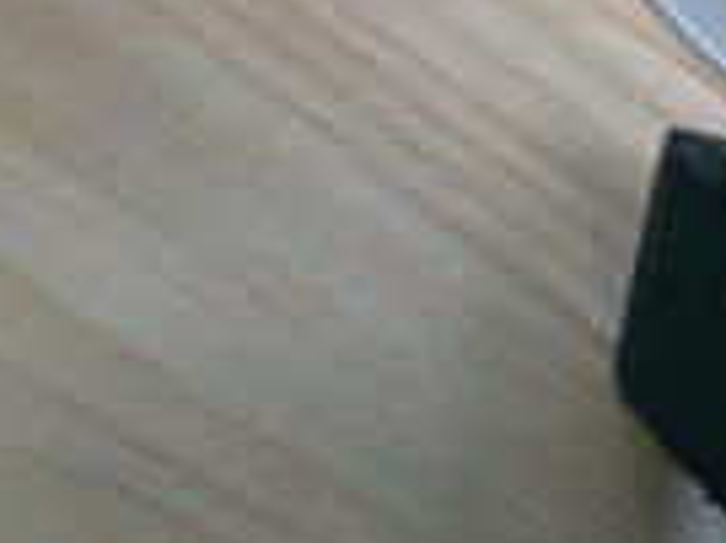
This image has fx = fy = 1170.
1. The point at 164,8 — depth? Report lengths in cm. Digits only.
11.6
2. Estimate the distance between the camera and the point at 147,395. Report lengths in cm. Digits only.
10.1
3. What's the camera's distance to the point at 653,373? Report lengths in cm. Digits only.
10.2
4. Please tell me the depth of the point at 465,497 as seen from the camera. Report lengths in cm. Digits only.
10.4
